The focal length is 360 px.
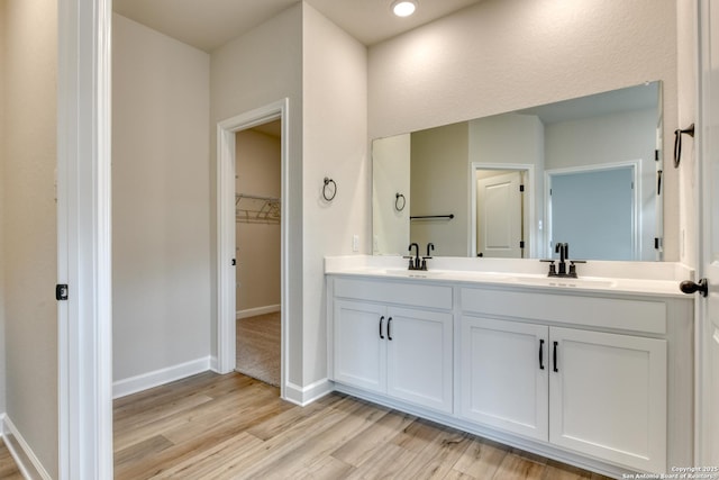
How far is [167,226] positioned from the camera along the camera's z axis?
2811 mm

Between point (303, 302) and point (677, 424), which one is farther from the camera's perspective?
point (303, 302)

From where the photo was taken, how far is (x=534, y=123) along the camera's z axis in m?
2.25

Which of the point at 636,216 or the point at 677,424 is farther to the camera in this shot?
the point at 636,216

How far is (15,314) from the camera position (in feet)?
6.18

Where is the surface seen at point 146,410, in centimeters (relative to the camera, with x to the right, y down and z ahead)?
(-139, 112, 232)

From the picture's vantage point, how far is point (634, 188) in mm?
1940

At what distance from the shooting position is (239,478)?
65.2 inches

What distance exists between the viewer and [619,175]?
199 centimetres

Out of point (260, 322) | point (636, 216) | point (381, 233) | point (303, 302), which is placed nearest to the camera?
point (636, 216)

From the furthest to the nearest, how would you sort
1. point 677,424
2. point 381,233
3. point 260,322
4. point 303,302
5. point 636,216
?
point 260,322
point 381,233
point 303,302
point 636,216
point 677,424

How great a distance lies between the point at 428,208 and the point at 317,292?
41.1 inches

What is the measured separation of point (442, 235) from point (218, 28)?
2309 millimetres

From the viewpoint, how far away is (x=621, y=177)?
198 centimetres

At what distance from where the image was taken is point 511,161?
237 cm

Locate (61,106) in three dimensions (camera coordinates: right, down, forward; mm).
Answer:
(-1119, -502, 1333)

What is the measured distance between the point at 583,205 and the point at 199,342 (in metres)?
3.02

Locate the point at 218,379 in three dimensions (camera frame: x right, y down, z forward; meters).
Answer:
(-1.13, 1.11, 2.84)

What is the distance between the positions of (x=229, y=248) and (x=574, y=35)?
283 cm

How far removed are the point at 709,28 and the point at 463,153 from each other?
148 cm

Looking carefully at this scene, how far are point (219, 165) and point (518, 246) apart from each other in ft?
7.88

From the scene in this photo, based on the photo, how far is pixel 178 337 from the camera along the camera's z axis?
9.41 ft
